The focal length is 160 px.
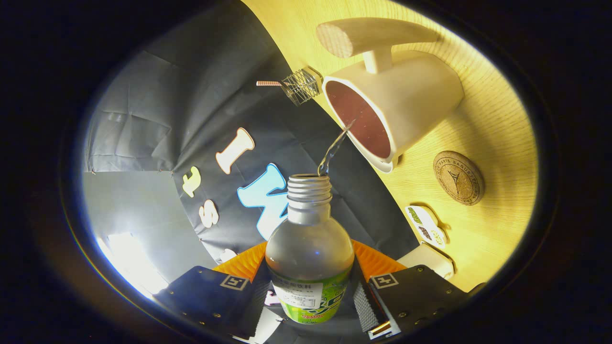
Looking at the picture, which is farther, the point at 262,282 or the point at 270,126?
the point at 270,126

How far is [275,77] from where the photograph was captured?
646 mm

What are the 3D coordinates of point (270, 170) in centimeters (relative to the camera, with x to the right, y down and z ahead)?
(-18.0, -4.0, 68.4)

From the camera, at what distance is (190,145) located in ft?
2.65

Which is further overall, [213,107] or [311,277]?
[213,107]

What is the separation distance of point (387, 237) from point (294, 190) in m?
0.65

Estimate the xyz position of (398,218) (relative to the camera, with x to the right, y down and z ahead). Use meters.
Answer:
(0.367, 0.192, 0.564)

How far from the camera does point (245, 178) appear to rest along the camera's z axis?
71.9 cm

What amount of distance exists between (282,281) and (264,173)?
0.64 m

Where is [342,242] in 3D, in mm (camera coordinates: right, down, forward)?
(21, 50, 97)

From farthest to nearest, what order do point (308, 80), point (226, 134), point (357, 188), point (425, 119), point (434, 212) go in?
point (226, 134), point (357, 188), point (308, 80), point (434, 212), point (425, 119)

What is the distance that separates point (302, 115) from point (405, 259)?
0.77 meters

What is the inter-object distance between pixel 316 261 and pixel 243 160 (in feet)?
2.42

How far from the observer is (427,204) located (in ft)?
0.84

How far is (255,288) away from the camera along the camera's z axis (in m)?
0.07

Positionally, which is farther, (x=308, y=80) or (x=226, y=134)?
(x=226, y=134)

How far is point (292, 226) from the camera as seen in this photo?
9.9 cm

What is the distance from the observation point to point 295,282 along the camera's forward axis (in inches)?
3.24

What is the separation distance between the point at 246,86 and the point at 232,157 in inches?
18.38

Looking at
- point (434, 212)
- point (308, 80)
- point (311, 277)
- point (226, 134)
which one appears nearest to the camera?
point (311, 277)

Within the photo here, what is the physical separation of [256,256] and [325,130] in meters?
0.61

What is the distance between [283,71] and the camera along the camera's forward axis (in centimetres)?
60.8

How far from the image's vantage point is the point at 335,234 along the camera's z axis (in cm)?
9.8
